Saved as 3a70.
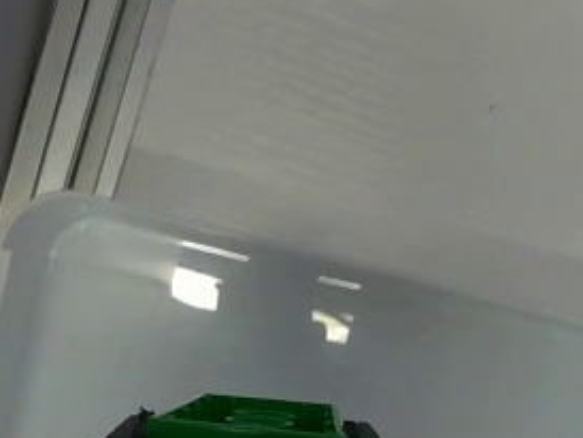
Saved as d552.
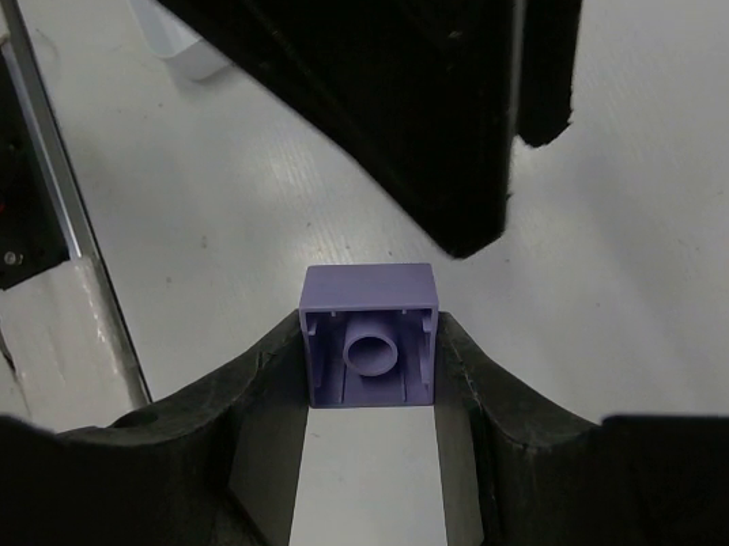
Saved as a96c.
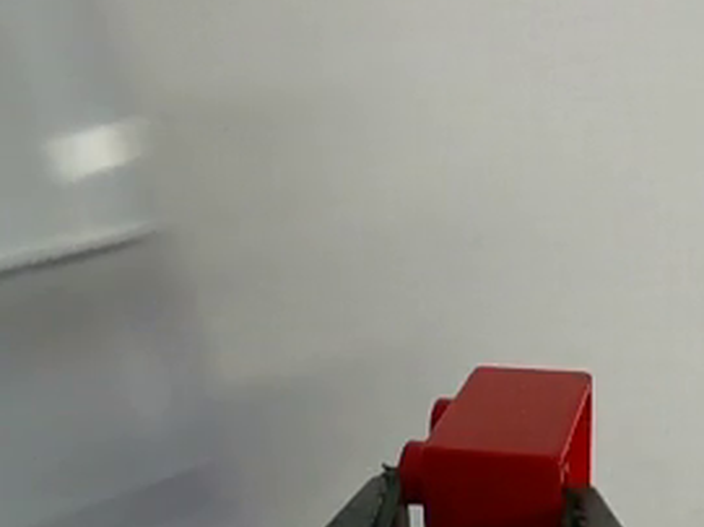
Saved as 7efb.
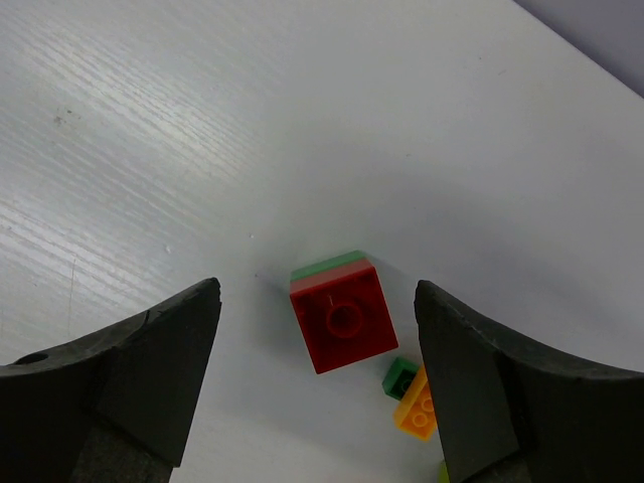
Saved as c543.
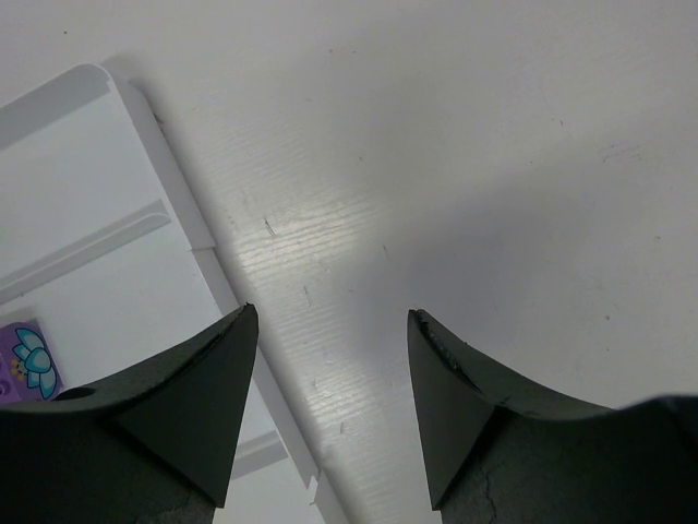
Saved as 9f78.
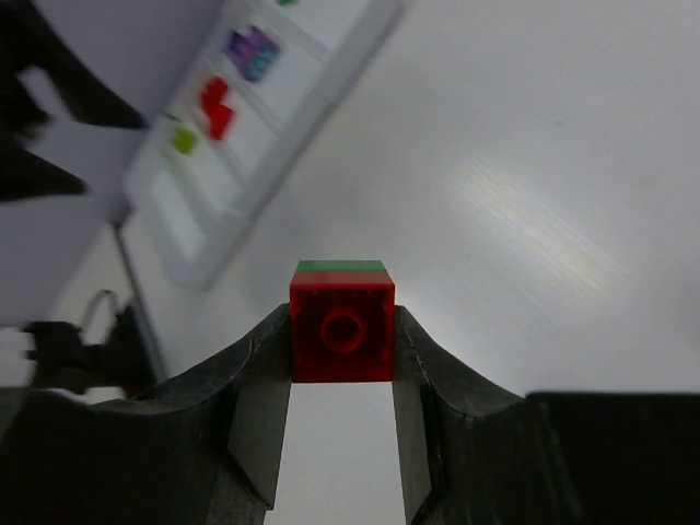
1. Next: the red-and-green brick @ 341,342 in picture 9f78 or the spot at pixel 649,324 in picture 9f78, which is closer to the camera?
The red-and-green brick @ 341,342 in picture 9f78 is in front.
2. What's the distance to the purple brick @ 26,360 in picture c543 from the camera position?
I'd say 0.296 m.
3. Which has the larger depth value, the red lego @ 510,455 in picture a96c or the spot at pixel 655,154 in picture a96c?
The spot at pixel 655,154 in picture a96c.
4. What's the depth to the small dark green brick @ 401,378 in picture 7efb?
The depth is 0.181 m.
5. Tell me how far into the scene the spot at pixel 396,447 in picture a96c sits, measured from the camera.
About 0.320 m.
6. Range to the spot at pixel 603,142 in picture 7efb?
I'd say 0.179 m.
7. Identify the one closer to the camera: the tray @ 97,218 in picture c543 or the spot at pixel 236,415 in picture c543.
That's the spot at pixel 236,415 in picture c543.
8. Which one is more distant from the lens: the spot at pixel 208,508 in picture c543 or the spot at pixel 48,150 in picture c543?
The spot at pixel 48,150 in picture c543 is further.
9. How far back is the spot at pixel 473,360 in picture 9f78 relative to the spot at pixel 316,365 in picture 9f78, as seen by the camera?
It's 0.225 m deeper.
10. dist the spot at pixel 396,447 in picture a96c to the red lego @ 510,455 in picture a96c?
I'd say 0.191 m.
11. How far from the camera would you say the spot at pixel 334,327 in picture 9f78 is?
Close to 0.132 m.
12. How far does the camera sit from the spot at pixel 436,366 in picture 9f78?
0.090 m from the camera.
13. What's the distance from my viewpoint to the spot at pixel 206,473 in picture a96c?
That's 0.296 m.
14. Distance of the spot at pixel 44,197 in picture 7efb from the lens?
Maybe 0.164 m.
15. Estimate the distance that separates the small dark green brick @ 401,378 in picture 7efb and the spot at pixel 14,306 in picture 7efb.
Just about 0.174 m.
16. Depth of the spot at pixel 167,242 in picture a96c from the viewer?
Maybe 0.293 m.
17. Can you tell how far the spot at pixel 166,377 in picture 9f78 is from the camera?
That's 0.617 m.
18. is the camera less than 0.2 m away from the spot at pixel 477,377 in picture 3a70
No
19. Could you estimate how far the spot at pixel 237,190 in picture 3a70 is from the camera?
Approximately 0.256 m.
